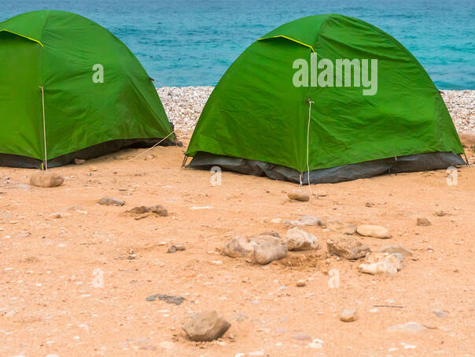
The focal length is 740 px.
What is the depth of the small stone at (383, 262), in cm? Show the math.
Edge pixels: (359, 265), (402, 265)
Real span ≈ 38.8 cm
Apparent span = 402 - 359 = 43 px
Depth = focal length * real span / apparent span = 740 * 38.8 / 43 = 667.7 cm
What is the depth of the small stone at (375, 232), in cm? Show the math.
Edge pixels: (355, 229), (391, 234)
Real span ≈ 36.4 cm
Apparent span = sqrt((391 - 355)^2 + (234 - 229)^2) = 36 px
Depth = focal length * real span / apparent span = 740 * 36.4 / 36 = 748.2 cm
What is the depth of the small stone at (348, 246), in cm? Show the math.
Edge pixels: (327, 240), (367, 254)
Real span ≈ 38.7 cm
Apparent span = sqrt((367 - 327)^2 + (254 - 240)^2) = 42 px
Depth = focal length * real span / apparent span = 740 * 38.7 / 42 = 681.9 cm
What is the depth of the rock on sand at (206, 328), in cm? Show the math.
Edge pixels: (182, 326), (230, 326)
Real span ≈ 32.6 cm
Apparent span = 230 - 182 = 48 px
Depth = focal length * real span / apparent span = 740 * 32.6 / 48 = 502.6 cm
